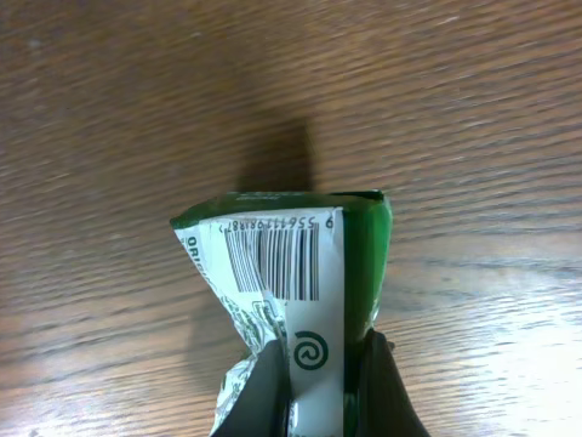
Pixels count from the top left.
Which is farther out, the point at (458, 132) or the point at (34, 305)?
the point at (34, 305)
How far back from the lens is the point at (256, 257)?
87 mm
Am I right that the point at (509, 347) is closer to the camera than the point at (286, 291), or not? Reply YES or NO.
NO
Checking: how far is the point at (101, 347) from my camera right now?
142 mm
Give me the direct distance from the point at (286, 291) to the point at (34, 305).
109 mm
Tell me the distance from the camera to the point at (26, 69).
125 mm
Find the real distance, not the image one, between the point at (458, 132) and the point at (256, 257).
70 mm
